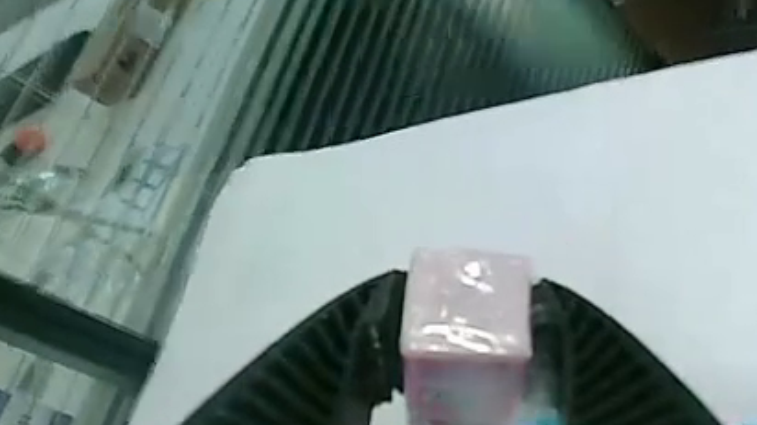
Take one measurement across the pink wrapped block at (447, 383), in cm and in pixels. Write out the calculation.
Actual size: about 1.9 cm
Edge pixels: (403, 383), (526, 383)
Apparent size = 526 - 403 = 123 px
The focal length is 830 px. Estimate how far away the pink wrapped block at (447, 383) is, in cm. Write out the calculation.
Distance = focal length * actual size / apparent size = 830 * 1.9 / 123 = 12.8 cm
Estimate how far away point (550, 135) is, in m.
0.54
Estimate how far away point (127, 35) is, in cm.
82.8
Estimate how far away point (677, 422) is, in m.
0.10
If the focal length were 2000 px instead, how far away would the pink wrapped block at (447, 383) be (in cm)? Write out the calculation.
Distance = focal length * actual size / apparent size = 2000 * 1.9 / 123 = 30.9 cm
